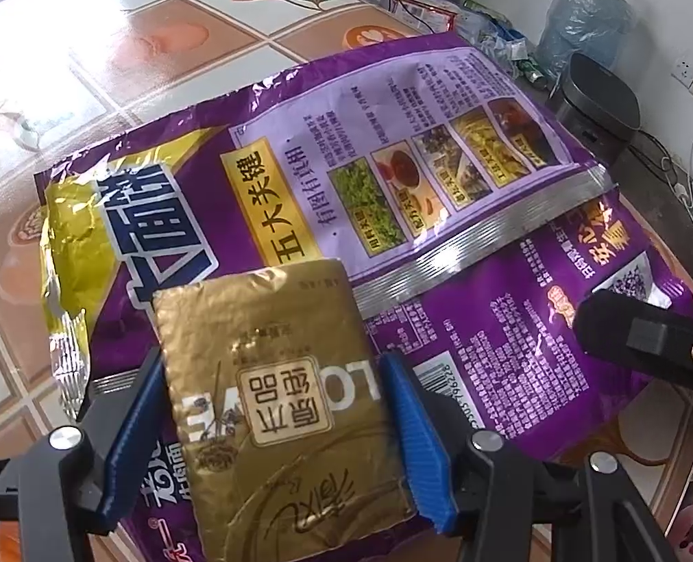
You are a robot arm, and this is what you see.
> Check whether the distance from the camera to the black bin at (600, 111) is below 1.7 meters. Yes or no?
yes
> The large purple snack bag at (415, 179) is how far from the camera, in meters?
Estimated at 0.156 meters.
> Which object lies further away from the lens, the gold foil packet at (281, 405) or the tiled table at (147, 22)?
The tiled table is deeper.
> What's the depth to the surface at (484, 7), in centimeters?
About 126.0 centimeters.
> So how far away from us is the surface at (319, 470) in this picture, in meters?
Close to 0.090 meters.
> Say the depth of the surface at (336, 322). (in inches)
4.2 inches from the camera.
